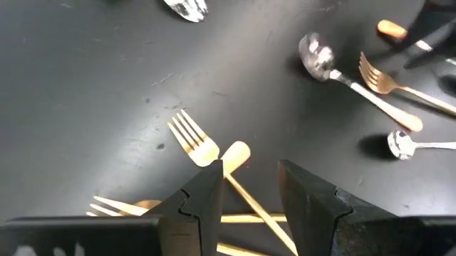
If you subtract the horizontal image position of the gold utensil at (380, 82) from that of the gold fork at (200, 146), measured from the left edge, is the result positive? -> no
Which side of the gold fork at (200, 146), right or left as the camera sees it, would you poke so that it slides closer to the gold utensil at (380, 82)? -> left
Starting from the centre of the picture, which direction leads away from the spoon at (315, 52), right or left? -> left
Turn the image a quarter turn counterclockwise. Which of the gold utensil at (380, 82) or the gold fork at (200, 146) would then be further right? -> the gold fork
